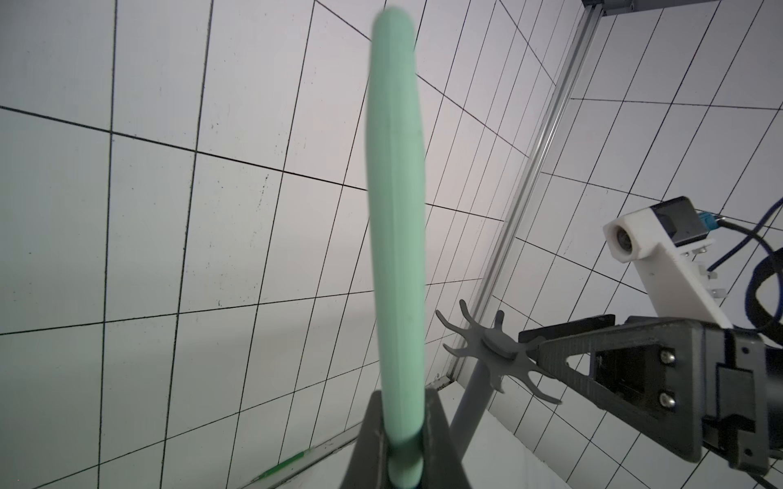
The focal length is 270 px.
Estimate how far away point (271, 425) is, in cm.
45.0
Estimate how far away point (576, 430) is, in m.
0.60
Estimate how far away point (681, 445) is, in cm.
14.5
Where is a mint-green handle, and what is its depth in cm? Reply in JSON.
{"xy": [395, 139], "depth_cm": 4.8}
